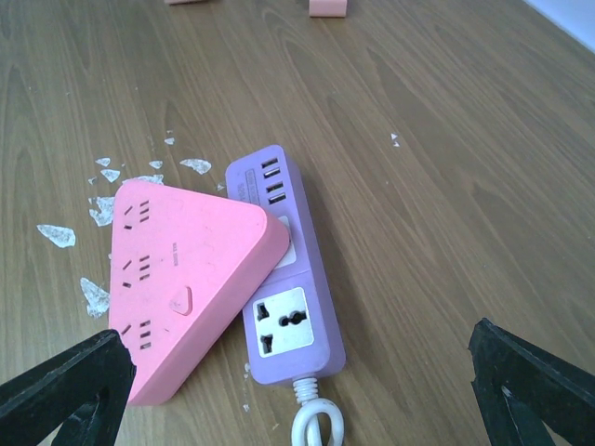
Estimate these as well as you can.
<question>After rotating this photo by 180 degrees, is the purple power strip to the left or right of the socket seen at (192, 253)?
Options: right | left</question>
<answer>left</answer>
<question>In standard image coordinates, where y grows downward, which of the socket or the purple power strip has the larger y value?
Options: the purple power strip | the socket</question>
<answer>the purple power strip</answer>
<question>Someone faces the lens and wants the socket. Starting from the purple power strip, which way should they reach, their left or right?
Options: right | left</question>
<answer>right</answer>
